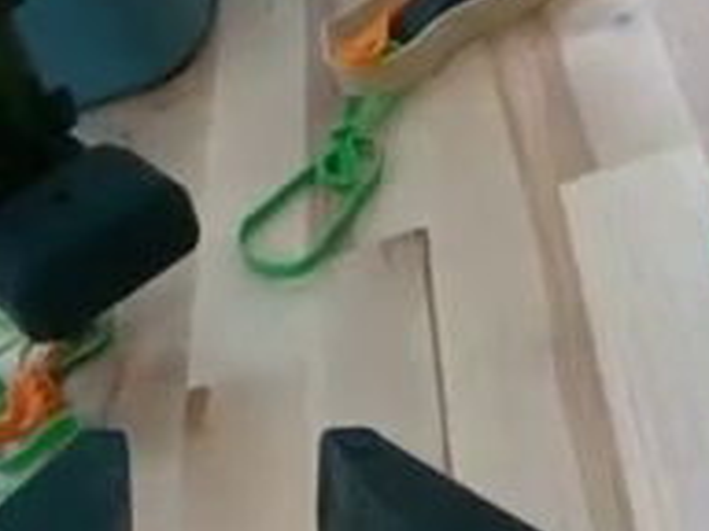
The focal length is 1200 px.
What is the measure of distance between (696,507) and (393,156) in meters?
0.182

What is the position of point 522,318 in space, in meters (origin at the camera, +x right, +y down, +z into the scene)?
(0.047, 0.016, 0.370)

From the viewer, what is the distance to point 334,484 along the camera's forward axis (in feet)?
0.331

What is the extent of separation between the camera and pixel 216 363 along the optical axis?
0.408 metres

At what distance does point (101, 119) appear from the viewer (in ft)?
1.797

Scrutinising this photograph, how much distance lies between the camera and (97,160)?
352 mm

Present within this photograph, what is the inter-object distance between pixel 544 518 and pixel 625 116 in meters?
0.151

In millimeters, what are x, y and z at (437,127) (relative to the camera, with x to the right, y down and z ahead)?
(28, -50, 449)

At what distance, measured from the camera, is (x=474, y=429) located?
348 mm

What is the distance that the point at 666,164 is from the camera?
0.392 metres

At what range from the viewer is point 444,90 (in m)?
0.461

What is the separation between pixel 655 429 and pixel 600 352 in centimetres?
3.1

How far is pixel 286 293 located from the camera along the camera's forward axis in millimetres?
418

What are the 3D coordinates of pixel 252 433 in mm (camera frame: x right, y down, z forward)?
(-33, 53, 378)

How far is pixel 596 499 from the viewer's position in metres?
0.320

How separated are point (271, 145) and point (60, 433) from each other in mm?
145

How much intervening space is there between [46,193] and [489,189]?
0.151 metres
